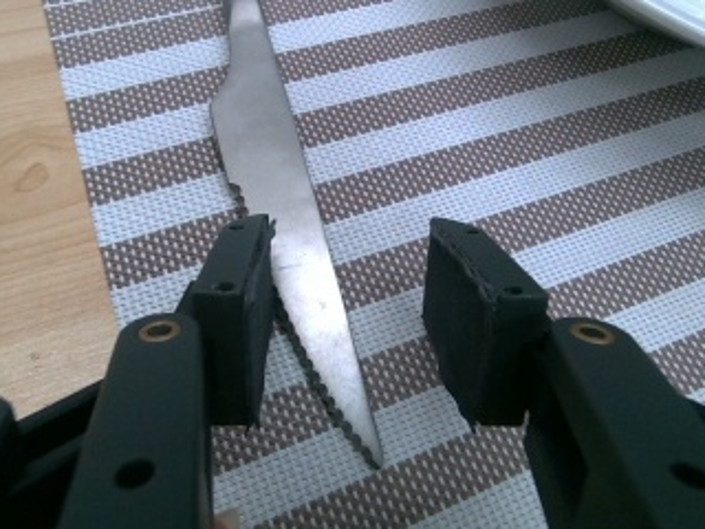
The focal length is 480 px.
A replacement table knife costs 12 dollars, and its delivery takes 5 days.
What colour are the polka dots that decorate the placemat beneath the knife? The placemat is decorated with brown and white stripes rather than polka dots.
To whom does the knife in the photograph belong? The owner of the knife cannot be determined from the photograph.
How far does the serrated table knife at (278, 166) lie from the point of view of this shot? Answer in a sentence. The distance between the camera and the serrated table knife at (278, 166) comes out to 12.2 centimeters.
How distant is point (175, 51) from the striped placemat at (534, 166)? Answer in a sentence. Between the striped placemat at (534, 166) and point (175, 51), the distance is 10.6 centimeters.
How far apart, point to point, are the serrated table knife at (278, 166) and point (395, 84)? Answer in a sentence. In the real scene, the serrated table knife at (278, 166) and point (395, 84) are separated by 4.5 centimeters, point to point.
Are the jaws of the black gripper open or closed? Open, with a gap between them.
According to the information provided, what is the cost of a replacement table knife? A replacement table knife costs 12 dollars.
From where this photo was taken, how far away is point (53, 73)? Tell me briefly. Along the camera's viewing axis, point (53, 73) is 12.4 centimeters out.
